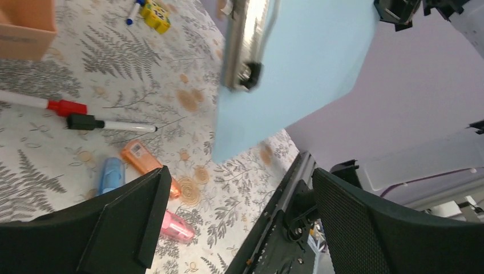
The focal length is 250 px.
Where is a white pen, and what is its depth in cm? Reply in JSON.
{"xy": [81, 122], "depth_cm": 24.2}
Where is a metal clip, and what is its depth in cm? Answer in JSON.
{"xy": [247, 37], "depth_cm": 13.7}
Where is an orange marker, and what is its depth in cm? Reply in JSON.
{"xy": [136, 155], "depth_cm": 27.2}
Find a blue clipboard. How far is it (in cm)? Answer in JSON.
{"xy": [323, 31], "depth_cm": 21.7}
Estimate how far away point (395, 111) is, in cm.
71.2
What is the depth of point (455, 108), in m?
0.66
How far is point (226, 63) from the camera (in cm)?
14.3
